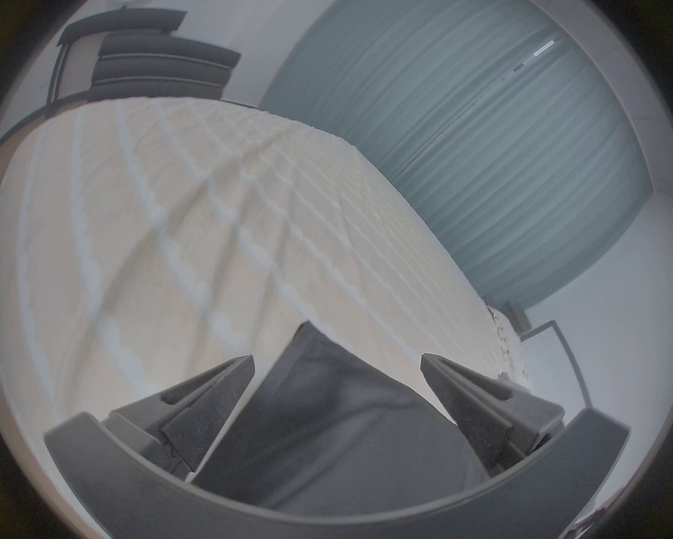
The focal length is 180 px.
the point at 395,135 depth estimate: 45.3 inches
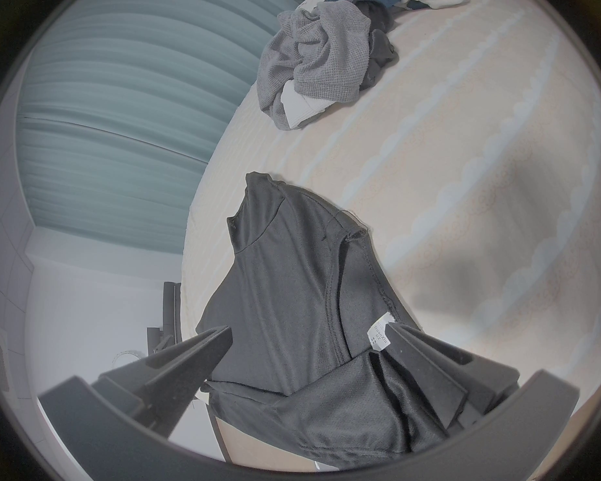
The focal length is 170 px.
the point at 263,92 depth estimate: 10.0 inches
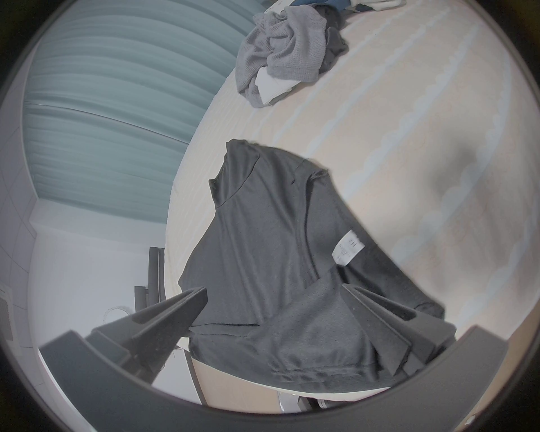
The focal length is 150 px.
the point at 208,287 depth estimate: 12.1 inches
